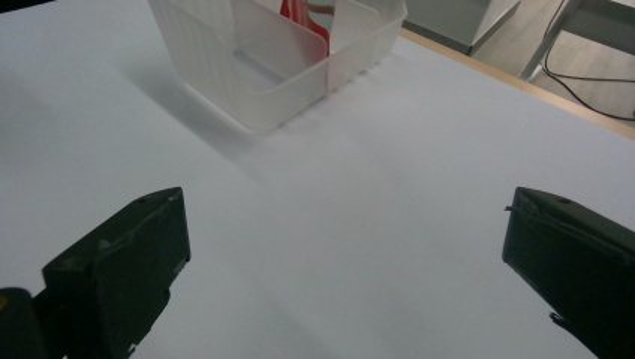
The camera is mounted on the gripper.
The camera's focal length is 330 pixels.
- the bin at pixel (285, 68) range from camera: 32.6 cm
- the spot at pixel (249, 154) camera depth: 26.8 cm
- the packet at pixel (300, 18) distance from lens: 29.3 cm
